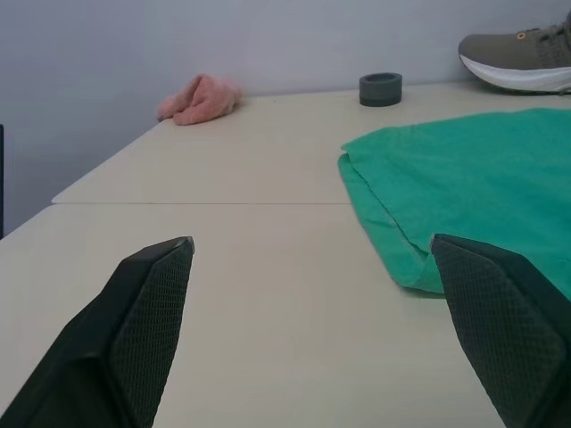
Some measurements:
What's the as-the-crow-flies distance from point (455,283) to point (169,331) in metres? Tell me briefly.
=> About 0.07 m.
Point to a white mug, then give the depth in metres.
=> I'd need a view that shows the white mug, and this one doesn't.
